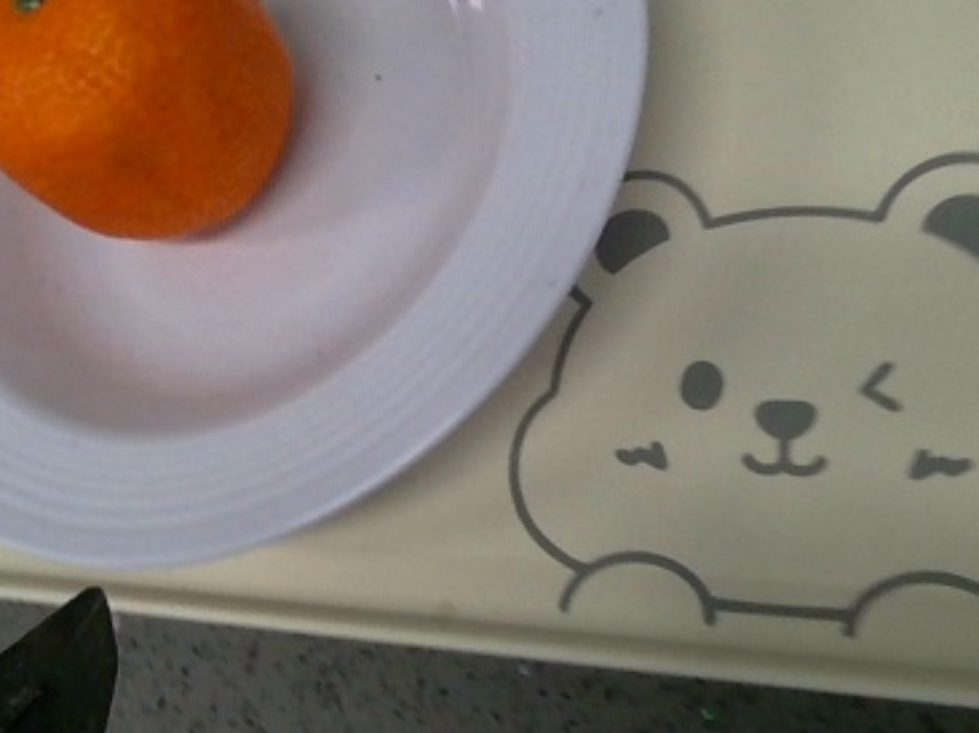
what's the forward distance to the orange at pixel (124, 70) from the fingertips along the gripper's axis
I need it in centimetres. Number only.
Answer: 14.9
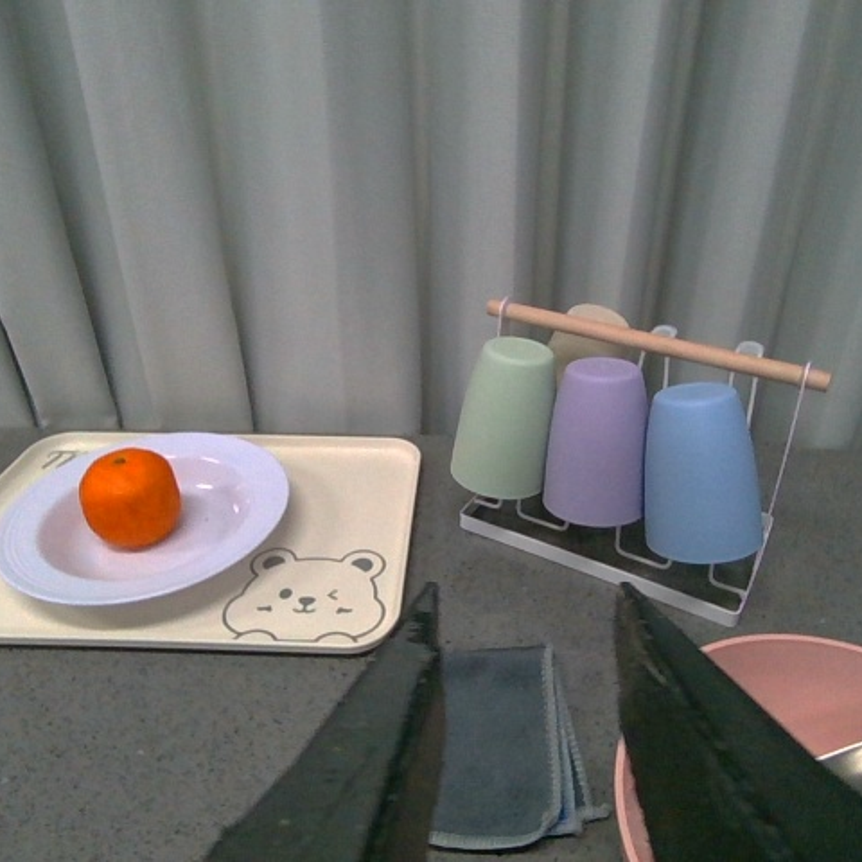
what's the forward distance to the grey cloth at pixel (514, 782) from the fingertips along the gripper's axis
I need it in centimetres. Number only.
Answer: 17.1
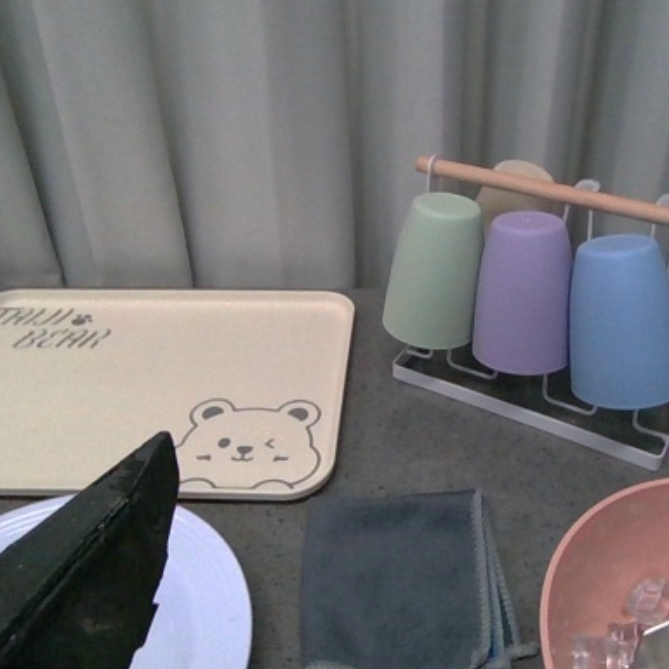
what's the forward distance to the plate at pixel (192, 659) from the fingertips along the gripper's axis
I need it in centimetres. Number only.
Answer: 14.1
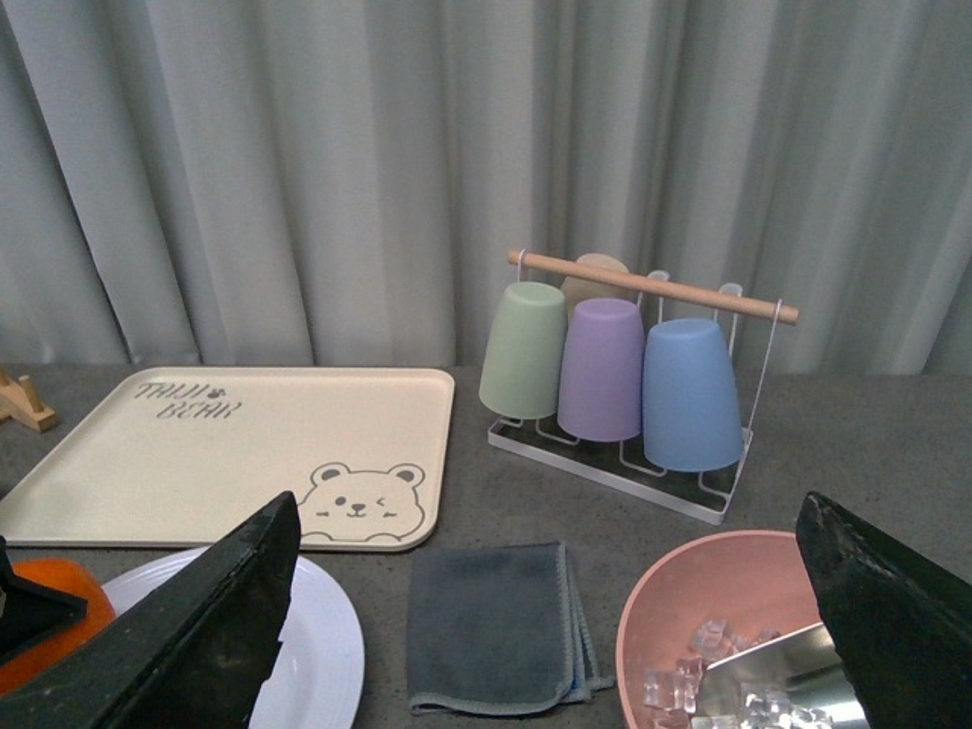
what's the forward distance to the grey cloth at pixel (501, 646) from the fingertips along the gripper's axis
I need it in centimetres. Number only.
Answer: 18.2
